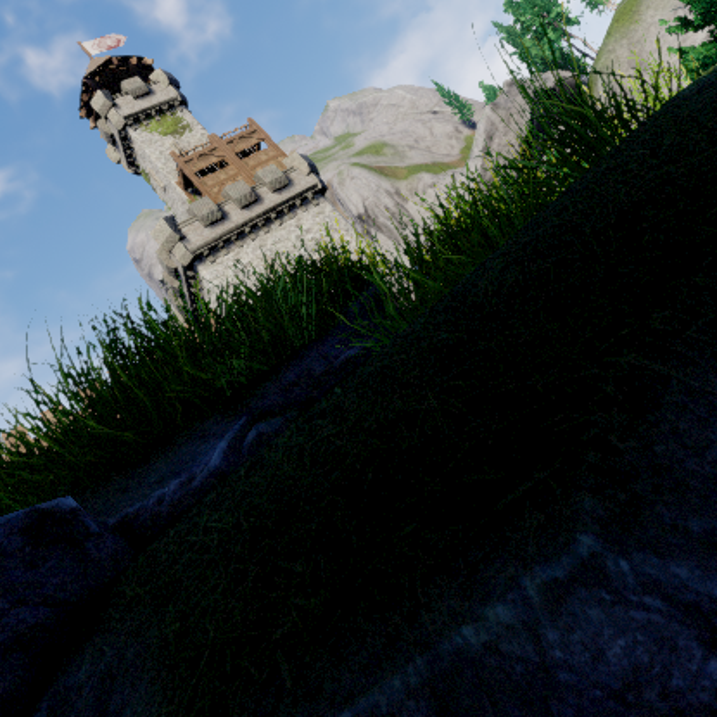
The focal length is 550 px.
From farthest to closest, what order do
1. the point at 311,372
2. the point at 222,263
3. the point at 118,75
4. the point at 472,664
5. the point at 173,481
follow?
the point at 118,75 → the point at 222,263 → the point at 311,372 → the point at 173,481 → the point at 472,664

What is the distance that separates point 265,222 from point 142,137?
1420 cm

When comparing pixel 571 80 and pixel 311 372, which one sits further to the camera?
pixel 571 80

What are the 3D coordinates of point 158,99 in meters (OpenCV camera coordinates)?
(-15.98, -20.73, 40.98)

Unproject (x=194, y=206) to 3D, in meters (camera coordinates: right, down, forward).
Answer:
(-10.24, -9.62, 33.00)

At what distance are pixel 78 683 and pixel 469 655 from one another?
4.55 feet

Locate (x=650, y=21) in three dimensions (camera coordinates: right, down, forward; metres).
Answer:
(20.44, -23.81, 36.08)

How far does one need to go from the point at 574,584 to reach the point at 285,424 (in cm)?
225

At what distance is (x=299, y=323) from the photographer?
3499 millimetres

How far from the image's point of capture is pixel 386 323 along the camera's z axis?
3.51 meters

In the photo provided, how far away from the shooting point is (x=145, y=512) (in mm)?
2800

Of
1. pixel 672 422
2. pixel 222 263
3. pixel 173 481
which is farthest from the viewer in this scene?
pixel 222 263

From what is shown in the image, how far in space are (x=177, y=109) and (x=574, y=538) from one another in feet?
157

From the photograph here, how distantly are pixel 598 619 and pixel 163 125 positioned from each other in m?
46.6

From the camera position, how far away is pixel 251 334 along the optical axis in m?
4.04

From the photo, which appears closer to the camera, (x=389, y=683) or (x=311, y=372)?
(x=389, y=683)

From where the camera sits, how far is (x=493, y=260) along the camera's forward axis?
2.24 m

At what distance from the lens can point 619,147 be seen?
2.29 metres

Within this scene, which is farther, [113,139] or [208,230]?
[113,139]

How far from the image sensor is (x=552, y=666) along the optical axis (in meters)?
0.88

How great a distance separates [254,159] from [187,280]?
9937 millimetres

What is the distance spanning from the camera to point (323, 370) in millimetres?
3536

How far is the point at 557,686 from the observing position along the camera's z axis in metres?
0.86
